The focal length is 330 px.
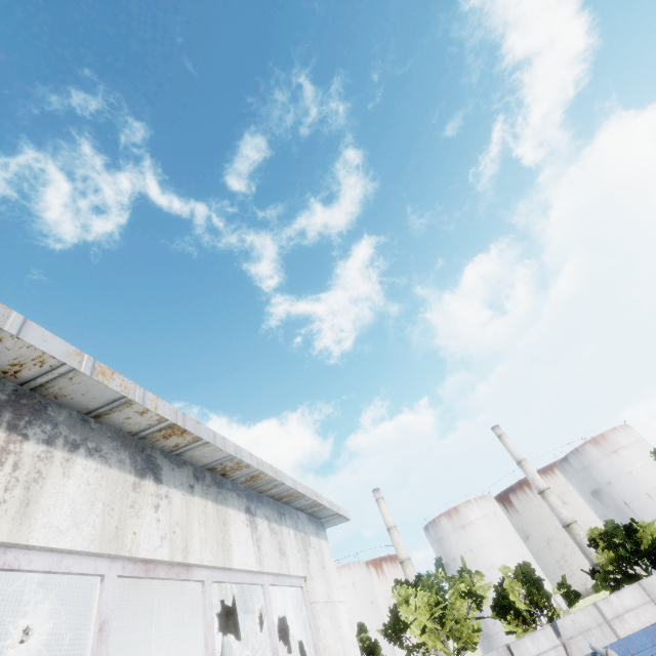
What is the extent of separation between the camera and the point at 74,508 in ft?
7.40

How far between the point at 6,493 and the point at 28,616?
25.8 ft

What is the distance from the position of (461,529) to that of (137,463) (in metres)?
59.4

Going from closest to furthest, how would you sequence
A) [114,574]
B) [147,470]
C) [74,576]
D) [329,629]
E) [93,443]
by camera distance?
[74,576]
[114,574]
[93,443]
[147,470]
[329,629]

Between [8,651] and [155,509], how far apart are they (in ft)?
28.3

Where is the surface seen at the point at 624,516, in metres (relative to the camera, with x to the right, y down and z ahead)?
(41.42, 26.25, 45.78)

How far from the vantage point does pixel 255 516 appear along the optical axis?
433cm

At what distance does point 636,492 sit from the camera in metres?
45.4

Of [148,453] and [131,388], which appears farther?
[148,453]

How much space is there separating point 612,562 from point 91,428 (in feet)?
112

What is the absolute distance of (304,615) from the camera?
4.46 m

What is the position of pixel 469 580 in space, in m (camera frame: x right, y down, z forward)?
(11.09, 19.74, 25.62)

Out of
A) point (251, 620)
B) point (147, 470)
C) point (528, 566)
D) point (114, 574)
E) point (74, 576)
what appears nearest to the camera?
point (74, 576)

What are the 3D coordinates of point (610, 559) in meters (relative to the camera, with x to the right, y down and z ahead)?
(19.82, 16.22, 23.02)

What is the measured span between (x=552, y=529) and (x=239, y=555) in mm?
98175

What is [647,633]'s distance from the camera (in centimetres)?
1769

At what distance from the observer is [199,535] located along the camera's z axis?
322 cm

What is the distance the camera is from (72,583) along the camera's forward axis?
5199 millimetres

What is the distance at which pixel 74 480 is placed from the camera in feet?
7.73

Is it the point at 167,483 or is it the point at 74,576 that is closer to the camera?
the point at 74,576

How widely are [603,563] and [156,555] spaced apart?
3354 cm

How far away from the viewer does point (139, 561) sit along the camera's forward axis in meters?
2.57

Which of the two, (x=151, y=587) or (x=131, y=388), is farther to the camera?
(x=151, y=587)
